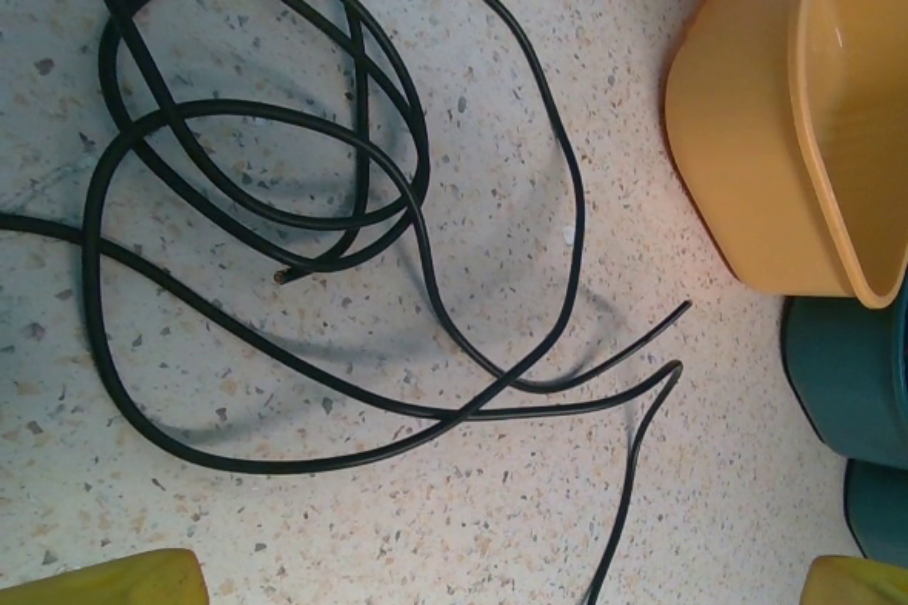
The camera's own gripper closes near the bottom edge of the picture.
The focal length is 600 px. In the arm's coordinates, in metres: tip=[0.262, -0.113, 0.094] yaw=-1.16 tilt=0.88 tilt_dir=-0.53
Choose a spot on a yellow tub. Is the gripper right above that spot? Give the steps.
Yellow tub: pixel (805, 105)
Where the gripper would land: (273, 498)
Error right in the image ≈ 0.164 m
Error up in the image ≈ 0.128 m
Image right, in the arm's axes = (cos(yaw), sin(yaw)) = (cos(-1.16), sin(-1.16)) = (0.399, -0.917)
Image up, in the arm's axes = (-sin(yaw), cos(yaw)) = (0.917, 0.399)
Move = error right × image right + error up × image up = 0.164 × (0.399, -0.917) + 0.128 × (0.917, 0.399) = (0.183, -0.099) m
Goal = tip + move = (0.262, -0.113) + (0.183, -0.099) = (0.445, -0.212) m
Length of the move = √(0.183² + (-0.099)²) = 0.208 m
Lined up (within 0.02 m)? 0.208 ≥ 0.02, so no
